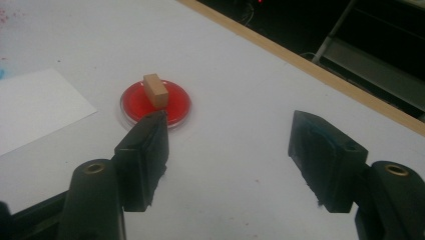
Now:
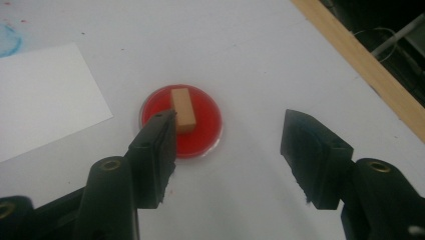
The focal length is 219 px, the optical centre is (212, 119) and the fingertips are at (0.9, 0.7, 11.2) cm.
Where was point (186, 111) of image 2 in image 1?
[158, 86]
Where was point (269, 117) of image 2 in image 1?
[228, 97]
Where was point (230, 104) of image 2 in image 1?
[194, 91]
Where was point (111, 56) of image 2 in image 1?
[86, 72]
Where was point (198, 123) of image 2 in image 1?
[171, 99]
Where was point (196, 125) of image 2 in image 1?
[169, 99]
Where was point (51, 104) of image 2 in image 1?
[38, 110]
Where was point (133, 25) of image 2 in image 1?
[101, 51]
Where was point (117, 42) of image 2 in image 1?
[90, 63]
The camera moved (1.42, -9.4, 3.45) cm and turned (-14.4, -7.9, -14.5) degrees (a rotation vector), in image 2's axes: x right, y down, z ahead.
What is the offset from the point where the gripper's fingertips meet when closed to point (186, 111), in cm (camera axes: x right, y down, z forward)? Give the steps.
In image 1: (158, 86)
Lens distortion: small
With the camera's turn undone = (158, 86) rotated by (14.4, 7.9, 14.5) degrees = (204, 18)
Parallax in y = 18 − 111 = -93 px
Pixels from centre = 18 − 119 = -101 px
Depth = (focal length × move down − pixels from centre × move ahead) ÷ parallax = (219 × (-9.4) − (-101) × 3.45) ÷ (-93) = (-2058.6 − (-348.45)) ÷ (-93) = -1710.15 ÷ (-93) = 18.4 cm
Right of the camera = (x − centre x) × depth ÷ focal length = (186 − 212) × 18.4 ÷ 219 = -2.2 cm
Down from the camera = (y − centre y) × depth ÷ focal length = (111 − 119) × 18.4 ÷ 219 = -0.7 cm
Offset = (right, down, depth) − fingertips = (-2.2, -0.7, 18.4) − (0.9, 0.7, 11.2) = (-3.1, -1.4, 7.2) cm
Is that point where the fingertips would close? no
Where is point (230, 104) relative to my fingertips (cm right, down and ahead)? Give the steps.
In image 1: (194, 91)
Lens distortion: small
With the camera's turn undone = (194, 91) rotated by (14.4, 7.9, 14.5) degrees = (239, 32)
Parallax in y = 32 − 104 = -72 px
Pixels from centre = 32 − 119 = -87 px
Depth = (focal length × move down − pixels from centre × move ahead) ÷ parallax = (219 × (-9.4) − (-87) × 3.45) ÷ (-72) = (-2058.6 − (-300.15)) ÷ (-72) = -1758.45 ÷ (-72) = 24.4 cm
Right of the camera = (x − centre x) × depth ÷ focal length = (230 − 212) × 24.4 ÷ 219 = 2.0 cm
Down from the camera = (y − centre y) × depth ÷ focal length = (104 − 119) × 24.4 ÷ 219 = -1.7 cm
Offset = (right, down, depth) − fingertips = (2.0, -1.7, 24.4) − (0.9, 0.7, 11.2) = (1.1, -2.4, 13.2) cm
Is that point where the fingertips would close? no
